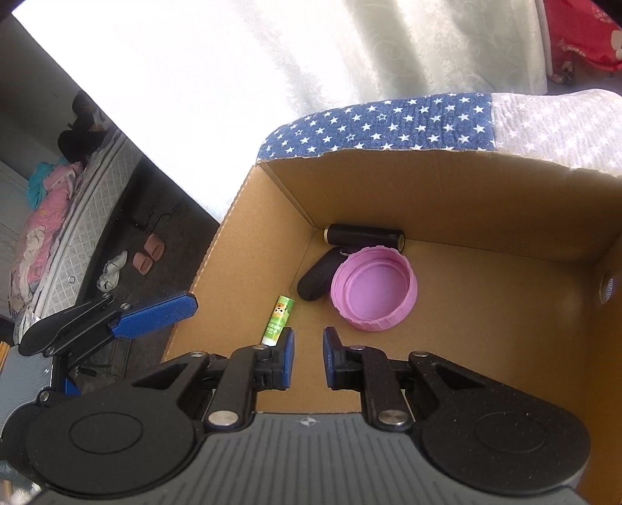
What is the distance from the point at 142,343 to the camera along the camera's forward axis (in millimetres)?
1264

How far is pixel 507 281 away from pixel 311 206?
0.653 feet

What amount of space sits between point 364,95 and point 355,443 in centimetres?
81.4

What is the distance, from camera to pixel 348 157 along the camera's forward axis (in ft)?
0.677

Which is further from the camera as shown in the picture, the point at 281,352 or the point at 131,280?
the point at 131,280

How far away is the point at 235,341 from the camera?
0.253m

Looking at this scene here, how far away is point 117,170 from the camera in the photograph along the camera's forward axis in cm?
147.8

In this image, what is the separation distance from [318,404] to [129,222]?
1.911m

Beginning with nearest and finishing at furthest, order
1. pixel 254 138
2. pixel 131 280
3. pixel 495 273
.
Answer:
pixel 495 273 → pixel 254 138 → pixel 131 280

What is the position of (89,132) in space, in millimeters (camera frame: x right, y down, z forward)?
(-1884, -1148, 1772)

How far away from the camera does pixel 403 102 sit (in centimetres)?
35.7

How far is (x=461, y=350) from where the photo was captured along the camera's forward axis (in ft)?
0.659

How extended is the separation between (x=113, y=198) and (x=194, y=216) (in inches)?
25.89

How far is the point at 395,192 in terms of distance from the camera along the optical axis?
0.714 feet

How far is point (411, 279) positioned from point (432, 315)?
1.48 inches

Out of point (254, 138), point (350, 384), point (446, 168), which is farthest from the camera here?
point (254, 138)

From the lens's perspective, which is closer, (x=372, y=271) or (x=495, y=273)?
(x=495, y=273)

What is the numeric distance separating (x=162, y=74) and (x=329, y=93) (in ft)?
1.135

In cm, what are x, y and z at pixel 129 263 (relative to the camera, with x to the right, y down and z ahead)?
(-113.5, -1.3, 159.7)

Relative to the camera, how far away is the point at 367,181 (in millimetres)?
221

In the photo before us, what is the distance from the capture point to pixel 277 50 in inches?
15.70

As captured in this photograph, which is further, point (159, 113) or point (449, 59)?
point (449, 59)

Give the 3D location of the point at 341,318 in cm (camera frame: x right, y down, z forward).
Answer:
(3.0, 4.8, 26.0)
